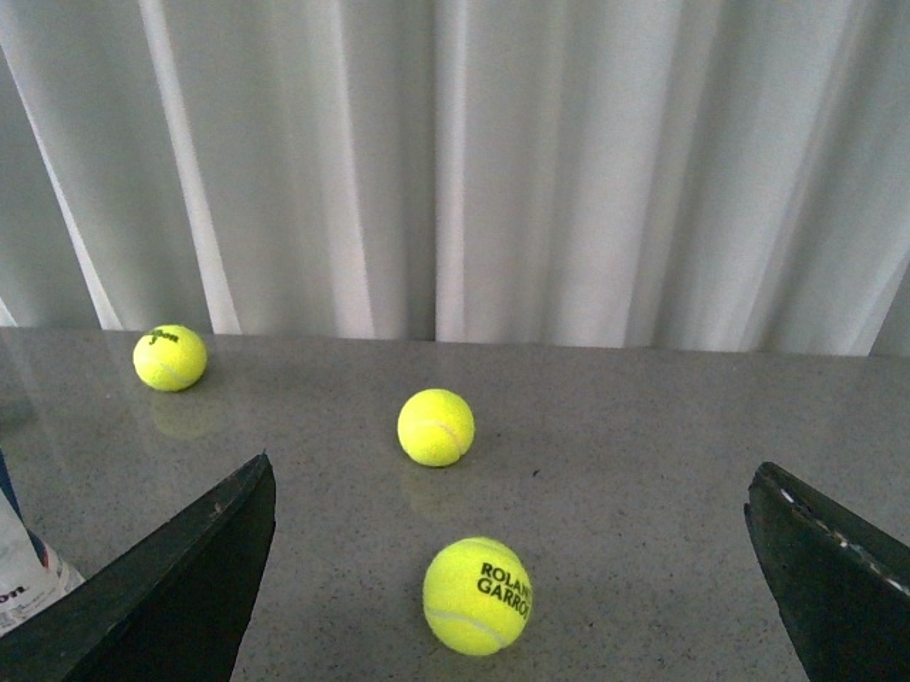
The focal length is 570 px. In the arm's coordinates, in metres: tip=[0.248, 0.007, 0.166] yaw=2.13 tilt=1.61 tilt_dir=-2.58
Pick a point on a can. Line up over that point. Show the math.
Can: at (23, 569)
Going straight down, the gripper lands: below the picture
Gap right in the picture ~ -0.242 m
Gap up in the picture ~ 0.129 m
Picture right, in the arm's axes = (cos(yaw), sin(yaw)) = (cos(2.13), sin(2.13)) = (-0.531, 0.848)
Picture up, in the arm's axes = (-sin(yaw), cos(yaw)) = (-0.848, -0.531)
Move = gap right * picture right + gap up * picture up = -0.242 * (-0.531, 0.848) + 0.129 * (-0.848, -0.531) = (0.019, -0.274) m
Goal = tip + move = (0.248, 0.007) + (0.019, -0.274) = (0.267, -0.267) m
Length of the move = sqrt(0.019**2 + (-0.274)**2) = 0.275 m
Lined up to begin with (within 0.02 m)? 0.275 >= 0.02, so no
